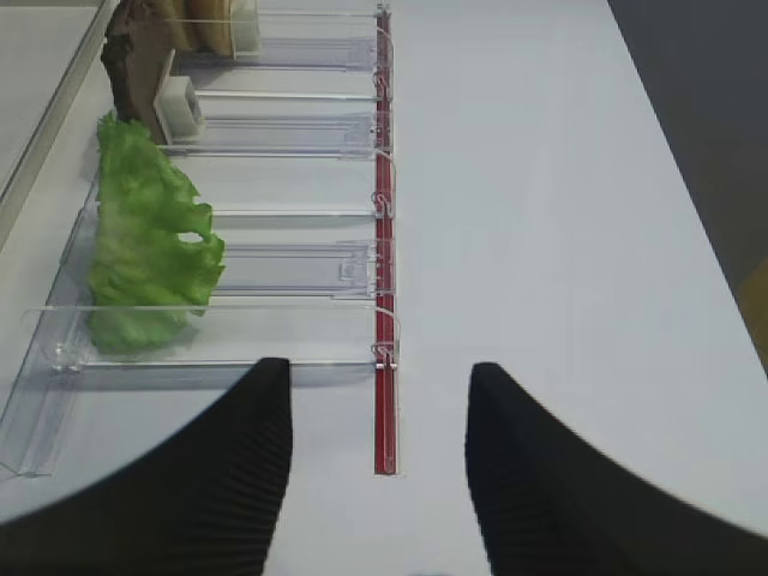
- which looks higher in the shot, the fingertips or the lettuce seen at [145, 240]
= the lettuce seen at [145, 240]
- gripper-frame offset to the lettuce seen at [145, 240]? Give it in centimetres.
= left: 11.5, then down: 2.3, then forward: 16.4
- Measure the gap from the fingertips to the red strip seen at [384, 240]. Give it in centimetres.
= 24.3
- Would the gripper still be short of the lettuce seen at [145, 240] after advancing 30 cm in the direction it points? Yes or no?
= no
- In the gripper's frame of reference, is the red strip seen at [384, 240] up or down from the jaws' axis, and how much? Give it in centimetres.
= down: 4.8
